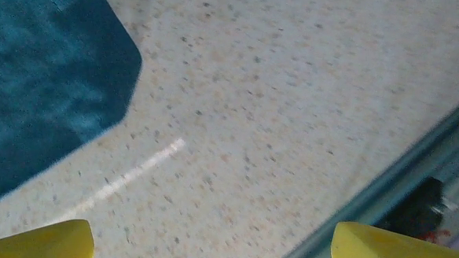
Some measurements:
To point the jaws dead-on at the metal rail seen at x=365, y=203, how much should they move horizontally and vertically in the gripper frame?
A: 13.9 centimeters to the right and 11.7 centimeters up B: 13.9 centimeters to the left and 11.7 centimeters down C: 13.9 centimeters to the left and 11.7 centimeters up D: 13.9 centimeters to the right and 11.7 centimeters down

D

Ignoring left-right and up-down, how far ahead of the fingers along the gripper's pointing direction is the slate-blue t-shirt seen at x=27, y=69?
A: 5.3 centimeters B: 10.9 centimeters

A

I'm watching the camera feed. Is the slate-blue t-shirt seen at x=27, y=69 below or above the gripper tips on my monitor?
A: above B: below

A

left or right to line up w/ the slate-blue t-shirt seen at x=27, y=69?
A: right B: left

B

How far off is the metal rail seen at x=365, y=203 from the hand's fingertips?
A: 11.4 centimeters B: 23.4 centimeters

B

